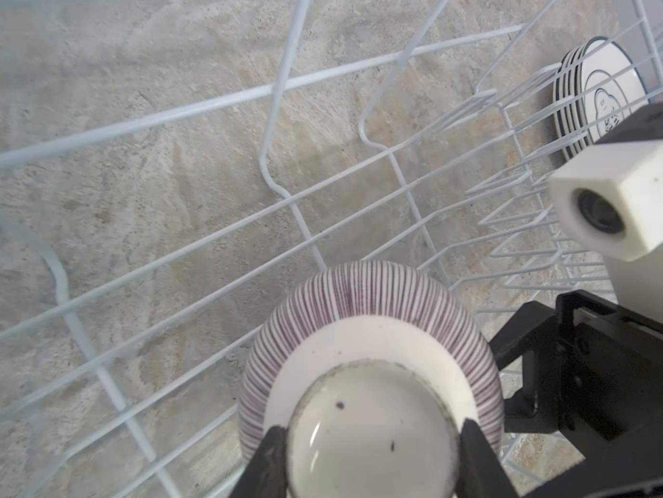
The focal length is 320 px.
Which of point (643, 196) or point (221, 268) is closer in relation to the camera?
point (643, 196)

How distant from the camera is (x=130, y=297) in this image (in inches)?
6.89

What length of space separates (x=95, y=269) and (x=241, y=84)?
12.9cm

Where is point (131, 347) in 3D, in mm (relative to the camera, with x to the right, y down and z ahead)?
(-99, 46, 172)

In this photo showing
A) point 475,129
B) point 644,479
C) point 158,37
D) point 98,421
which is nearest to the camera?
point 644,479

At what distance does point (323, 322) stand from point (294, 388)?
0.022 meters

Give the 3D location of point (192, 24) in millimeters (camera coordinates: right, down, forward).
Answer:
(-81, -125, 206)

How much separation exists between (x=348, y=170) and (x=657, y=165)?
162mm

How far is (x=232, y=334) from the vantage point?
19.1cm

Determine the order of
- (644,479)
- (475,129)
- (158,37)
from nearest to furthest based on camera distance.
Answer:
(644,479) → (158,37) → (475,129)

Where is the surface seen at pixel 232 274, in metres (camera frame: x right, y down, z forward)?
(-0.056, 0.014, 0.196)

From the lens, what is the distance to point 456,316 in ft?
0.364

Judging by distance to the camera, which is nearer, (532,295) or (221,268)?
(221,268)

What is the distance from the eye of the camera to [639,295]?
12.3 cm

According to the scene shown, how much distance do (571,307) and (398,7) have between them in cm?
26.2

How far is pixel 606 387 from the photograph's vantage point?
12.9cm

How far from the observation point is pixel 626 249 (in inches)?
3.90

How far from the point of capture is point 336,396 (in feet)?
0.298

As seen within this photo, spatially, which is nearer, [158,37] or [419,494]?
[419,494]

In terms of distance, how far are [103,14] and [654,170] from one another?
0.254 m

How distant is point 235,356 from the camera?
190mm

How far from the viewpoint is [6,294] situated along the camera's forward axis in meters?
0.158

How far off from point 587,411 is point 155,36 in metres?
0.294
